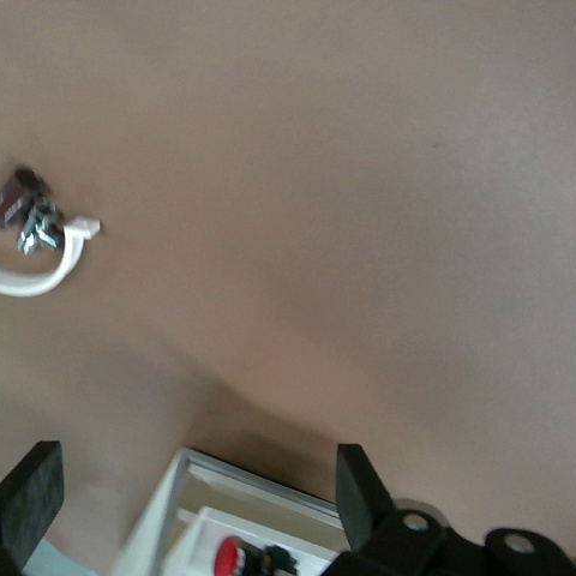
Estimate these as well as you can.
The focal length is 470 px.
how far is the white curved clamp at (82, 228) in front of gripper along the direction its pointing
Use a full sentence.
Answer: Along the tool axis, the white curved clamp at (82, 228) sits beyond the tool tip by 0.283 m.
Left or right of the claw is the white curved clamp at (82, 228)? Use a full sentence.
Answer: For alignment with the white curved clamp at (82, 228), the direction of travel is left.
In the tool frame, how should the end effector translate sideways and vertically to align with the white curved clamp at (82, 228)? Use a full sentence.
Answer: To line the gripper up with the white curved clamp at (82, 228) in its own frame, it should move 0.128 m left and 0.099 m up.
